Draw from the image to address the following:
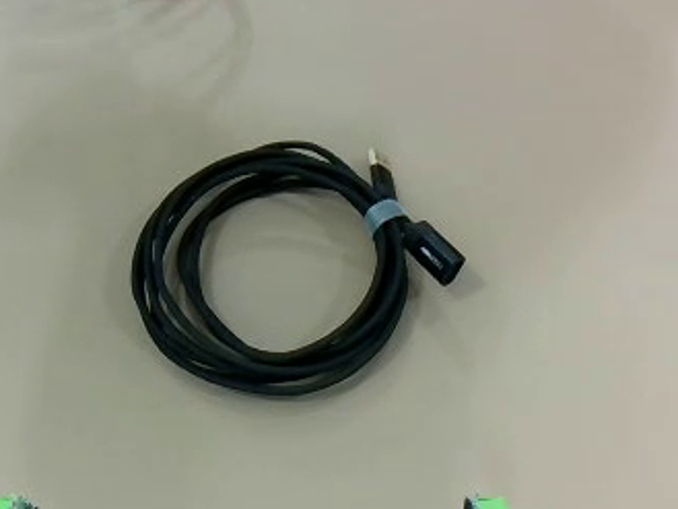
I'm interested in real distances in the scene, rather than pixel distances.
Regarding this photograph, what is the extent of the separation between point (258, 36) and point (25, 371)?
0.25 metres

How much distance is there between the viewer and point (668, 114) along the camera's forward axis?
0.43 m

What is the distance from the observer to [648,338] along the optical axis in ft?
1.19

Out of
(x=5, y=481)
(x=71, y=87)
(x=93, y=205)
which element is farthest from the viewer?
(x=71, y=87)

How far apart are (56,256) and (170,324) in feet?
0.28

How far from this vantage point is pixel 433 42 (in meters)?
0.46

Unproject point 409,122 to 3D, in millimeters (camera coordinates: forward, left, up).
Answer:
(427, -42, 76)

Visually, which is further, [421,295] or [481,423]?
[421,295]

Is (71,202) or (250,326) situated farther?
(71,202)

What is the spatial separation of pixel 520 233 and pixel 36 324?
10.26 inches

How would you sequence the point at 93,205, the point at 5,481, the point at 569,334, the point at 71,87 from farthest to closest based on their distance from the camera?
the point at 71,87
the point at 93,205
the point at 569,334
the point at 5,481

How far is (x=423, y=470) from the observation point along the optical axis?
13.04 inches

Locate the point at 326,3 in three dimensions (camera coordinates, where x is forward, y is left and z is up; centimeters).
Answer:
(47.9, 0.4, 16.7)

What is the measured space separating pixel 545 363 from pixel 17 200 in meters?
0.30

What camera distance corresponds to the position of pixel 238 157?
15.53 inches

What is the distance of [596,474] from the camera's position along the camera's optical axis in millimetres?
329

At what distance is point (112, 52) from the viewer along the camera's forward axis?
0.46m

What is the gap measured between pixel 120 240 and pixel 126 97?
0.340 ft

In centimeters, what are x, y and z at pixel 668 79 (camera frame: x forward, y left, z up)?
(44.9, -21.8, 11.7)

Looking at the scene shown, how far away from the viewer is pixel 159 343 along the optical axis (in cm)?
35.1

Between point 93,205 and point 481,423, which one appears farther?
point 93,205

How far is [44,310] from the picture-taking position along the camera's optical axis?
370mm

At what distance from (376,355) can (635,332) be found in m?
0.14
